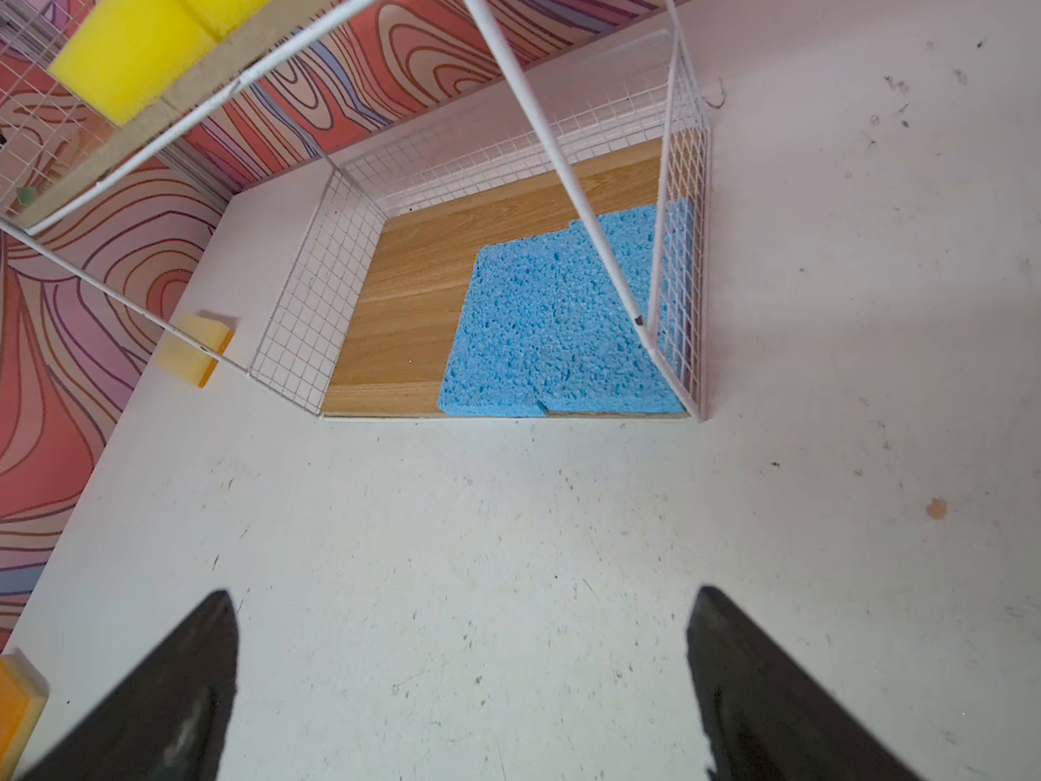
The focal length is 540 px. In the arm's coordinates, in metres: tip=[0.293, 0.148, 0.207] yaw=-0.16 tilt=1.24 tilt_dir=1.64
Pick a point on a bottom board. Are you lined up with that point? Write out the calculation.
Bottom board: at (386, 381)
Where the gripper would land if lowered straight down: (712, 715)
Offset right in the image ≈ -0.175 m
Offset up in the image ≈ 0.207 m
Image right, in the arm's axes = (cos(yaw), sin(yaw)) = (cos(-0.16), sin(-0.16)) = (0.987, -0.159)
Image up, in the arm's axes = (-sin(yaw), cos(yaw)) = (0.159, 0.987)
Move = offset right × image right + offset up × image up = -0.175 × (0.987, -0.159) + 0.207 × (0.159, 0.987) = (-0.140, 0.232) m
Target = tip + move = (0.293, 0.148) + (-0.140, 0.232) = (0.153, 0.380) m
Distance to move = √((-0.140)² + 0.232²) = 0.271 m
Lined up (within 0.02 m)? 0.271 ≥ 0.02, so no
